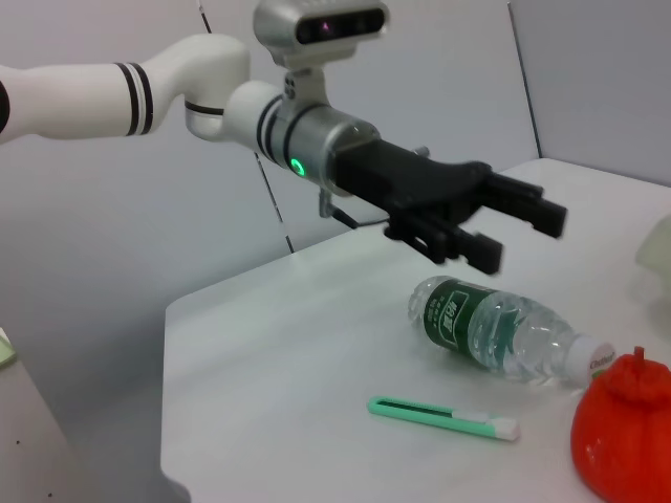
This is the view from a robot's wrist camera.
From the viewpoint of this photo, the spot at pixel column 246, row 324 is 740 mm away.
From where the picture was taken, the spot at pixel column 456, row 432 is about 453 mm away.
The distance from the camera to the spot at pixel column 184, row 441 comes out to 551 mm.
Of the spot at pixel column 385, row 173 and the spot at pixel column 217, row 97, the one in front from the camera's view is the spot at pixel column 385, row 173.
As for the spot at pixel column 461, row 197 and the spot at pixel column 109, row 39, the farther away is the spot at pixel column 109, row 39.
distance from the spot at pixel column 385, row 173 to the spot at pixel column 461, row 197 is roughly 52 mm
